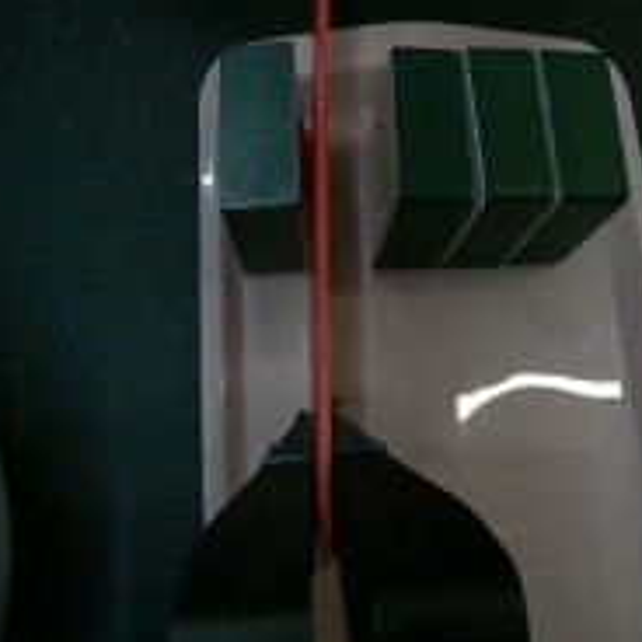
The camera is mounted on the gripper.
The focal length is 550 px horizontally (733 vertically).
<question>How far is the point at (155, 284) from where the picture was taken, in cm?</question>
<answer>16.9 cm.</answer>
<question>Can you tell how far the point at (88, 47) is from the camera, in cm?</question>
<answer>18.3 cm.</answer>
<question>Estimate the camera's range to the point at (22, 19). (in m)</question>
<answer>0.184 m.</answer>
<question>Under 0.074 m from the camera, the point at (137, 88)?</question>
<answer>No.</answer>
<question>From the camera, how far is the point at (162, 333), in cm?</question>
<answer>16.6 cm.</answer>
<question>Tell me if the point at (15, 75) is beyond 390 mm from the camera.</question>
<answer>No.</answer>
